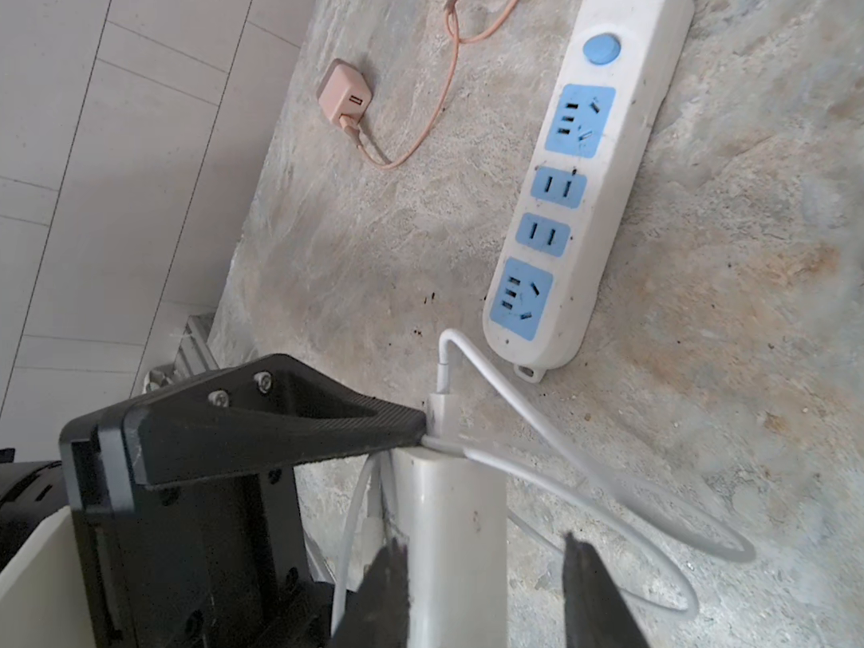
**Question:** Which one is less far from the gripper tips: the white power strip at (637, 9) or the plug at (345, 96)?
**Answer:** the white power strip

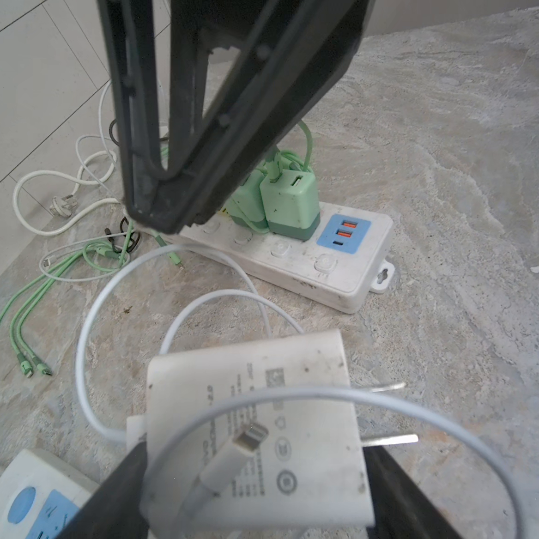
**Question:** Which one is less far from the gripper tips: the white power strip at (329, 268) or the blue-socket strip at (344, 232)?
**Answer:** the white power strip

